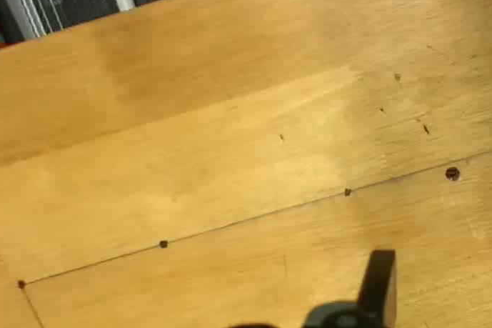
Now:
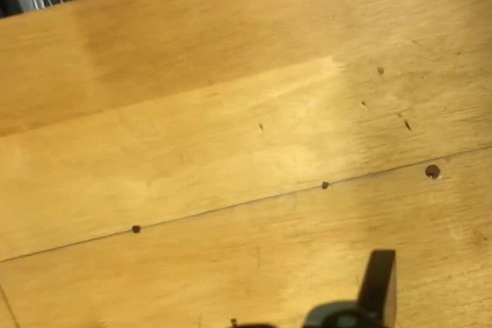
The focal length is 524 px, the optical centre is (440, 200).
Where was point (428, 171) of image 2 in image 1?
[448, 174]
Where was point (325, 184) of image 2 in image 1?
[347, 191]
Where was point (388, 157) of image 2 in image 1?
[409, 162]
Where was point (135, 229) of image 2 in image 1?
[162, 243]
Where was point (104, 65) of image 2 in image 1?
[124, 84]
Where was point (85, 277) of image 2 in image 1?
[115, 293]
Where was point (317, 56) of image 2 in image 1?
[334, 65]
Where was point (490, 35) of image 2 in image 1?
out of view
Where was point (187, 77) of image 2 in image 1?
[207, 92]
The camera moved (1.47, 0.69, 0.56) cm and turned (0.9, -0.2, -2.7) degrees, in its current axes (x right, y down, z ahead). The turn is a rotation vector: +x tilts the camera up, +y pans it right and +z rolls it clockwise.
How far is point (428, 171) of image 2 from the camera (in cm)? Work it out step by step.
Same point in image 1: (448, 174)
Lens distortion: small
Corrected for the turn = (448, 174) rotated by (-0.9, 0.2, 2.7) degrees = (451, 183)
Parallax in x = 451 - 428 = 23 px
Pixels from centre = 451 - 440 = 11 px
Depth = (focal length * move right - pixels from centre * move ahead) / parallax = (524 * 1.47 - 11 * 0.56) / 23 = (770.28 - 6.16) / 23 = 764.12 / 23 = 33.2 cm
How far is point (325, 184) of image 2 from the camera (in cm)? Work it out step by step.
Same point in image 1: (347, 191)
Lens distortion: small
Corrected for the turn = (347, 191) rotated by (-0.9, 0.2, 2.7) degrees = (349, 195)
Parallax in x = 349 - 325 = 24 px
Pixels from centre = 349 - 440 = -91 px
Depth = (focal length * move right - pixels from centre * move ahead) / parallax = (524 * 1.47 - (-91) * 0.56) / 24 = (770.28 - (-50.96)) / 24 = 821.24 / 24 = 34.2 cm
